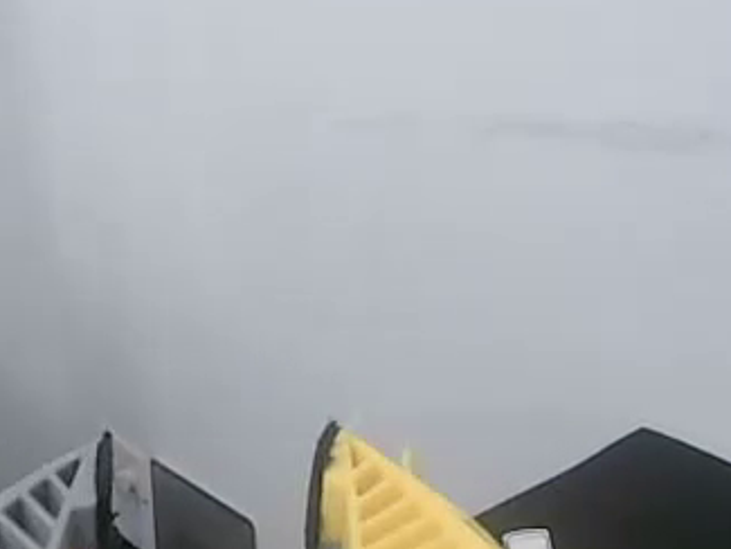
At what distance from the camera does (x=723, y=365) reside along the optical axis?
78.4 centimetres

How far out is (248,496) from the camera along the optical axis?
1272mm

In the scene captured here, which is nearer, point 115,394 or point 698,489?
point 698,489

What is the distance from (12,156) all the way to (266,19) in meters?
0.663

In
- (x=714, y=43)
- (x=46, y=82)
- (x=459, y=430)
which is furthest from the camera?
(x=46, y=82)

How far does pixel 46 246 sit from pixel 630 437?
100.0cm

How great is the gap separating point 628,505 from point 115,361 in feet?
2.791

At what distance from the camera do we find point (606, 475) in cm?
82.3

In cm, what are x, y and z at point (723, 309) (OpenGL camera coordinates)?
(25.0, -2.5, -77.4)

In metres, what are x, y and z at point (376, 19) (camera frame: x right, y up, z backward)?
(0.009, 0.230, -0.934)

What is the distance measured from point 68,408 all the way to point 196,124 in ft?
2.119

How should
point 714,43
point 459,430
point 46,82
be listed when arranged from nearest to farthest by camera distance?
point 714,43, point 459,430, point 46,82

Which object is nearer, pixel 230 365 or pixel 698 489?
pixel 698 489

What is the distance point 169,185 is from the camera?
122.8 cm

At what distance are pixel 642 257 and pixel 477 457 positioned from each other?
26.6cm

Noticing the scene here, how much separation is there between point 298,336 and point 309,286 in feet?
0.215

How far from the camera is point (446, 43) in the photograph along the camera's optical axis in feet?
2.915

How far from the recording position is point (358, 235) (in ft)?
3.340

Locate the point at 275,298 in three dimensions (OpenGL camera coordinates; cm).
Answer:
(-9.9, -2.6, -113.5)

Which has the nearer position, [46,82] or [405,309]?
[405,309]

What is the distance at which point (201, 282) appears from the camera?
1.233m

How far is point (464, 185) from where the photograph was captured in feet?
2.988

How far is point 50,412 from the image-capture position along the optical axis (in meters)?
1.613
